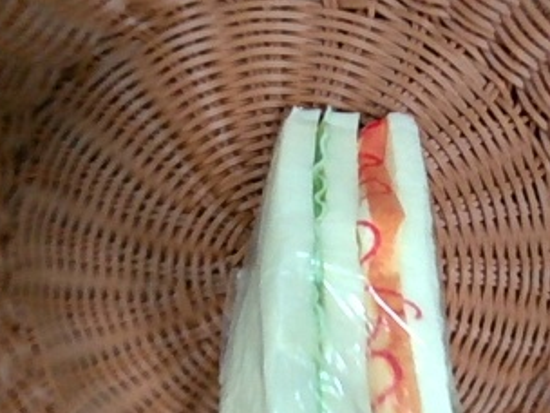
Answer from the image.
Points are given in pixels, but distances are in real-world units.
How far apart, point to point, are the spot at 364,87 and the spot at 246,312? 10.6 centimetres.
How much distance separates the camera from the spot at 324,209? 21.7 centimetres.
For this photo, is the spot at 259,256 or the spot at 24,270 closer to the camera? The spot at 259,256.
Tell me the distance from the viewpoint to the spot at 246,312. 20.3 centimetres.
For my depth test, please say which of the spot at 364,87 and the spot at 427,312 is the farther object. The spot at 364,87.
The spot at 324,209 from the spot at 24,270, distance? 12.9 centimetres.
Estimate depth: the spot at 380,392. 17.3 centimetres.
Between the spot at 427,312 and the spot at 380,392, how far is it? 3.3 centimetres.
